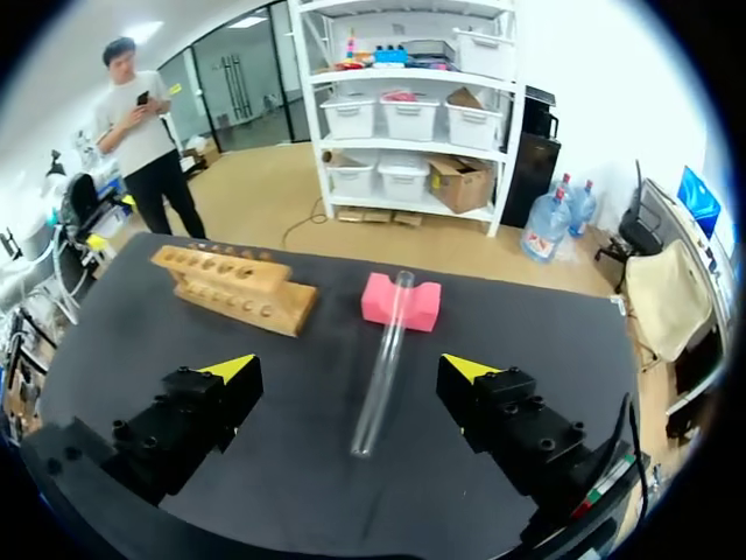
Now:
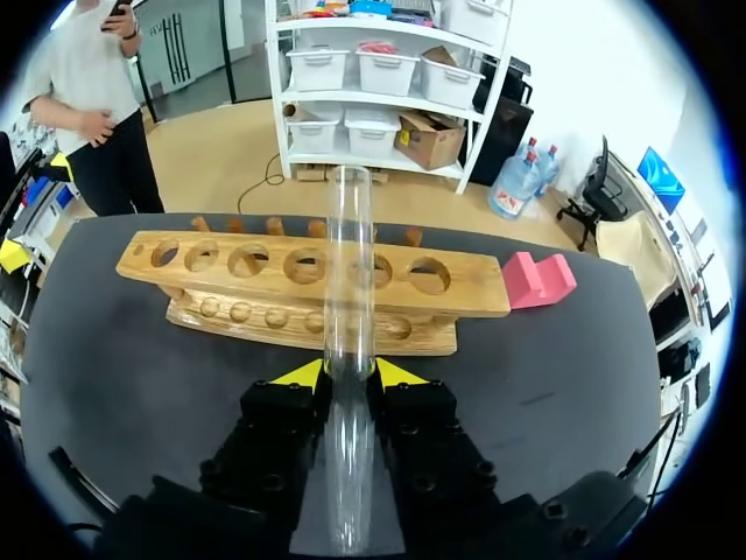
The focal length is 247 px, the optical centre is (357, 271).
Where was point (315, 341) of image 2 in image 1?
[228, 311]
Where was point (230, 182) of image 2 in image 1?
[280, 217]
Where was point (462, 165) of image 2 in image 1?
[493, 207]
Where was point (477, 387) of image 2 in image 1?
[307, 366]
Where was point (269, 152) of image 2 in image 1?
[318, 192]
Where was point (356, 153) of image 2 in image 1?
[390, 197]
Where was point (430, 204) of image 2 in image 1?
[459, 247]
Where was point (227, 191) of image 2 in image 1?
[275, 226]
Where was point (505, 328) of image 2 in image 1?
[354, 334]
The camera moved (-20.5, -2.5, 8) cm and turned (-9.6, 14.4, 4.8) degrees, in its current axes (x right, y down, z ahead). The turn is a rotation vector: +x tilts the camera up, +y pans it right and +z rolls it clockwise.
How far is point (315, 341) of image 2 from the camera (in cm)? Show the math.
Match in image 1: (228, 311)
Lens distortion: too large to triangulate
Depth by eye ≈ 16.7 cm
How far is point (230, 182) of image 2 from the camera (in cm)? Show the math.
Match in image 1: (280, 217)
Lens distortion: too large to triangulate
Depth by eye ≈ 145.7 cm
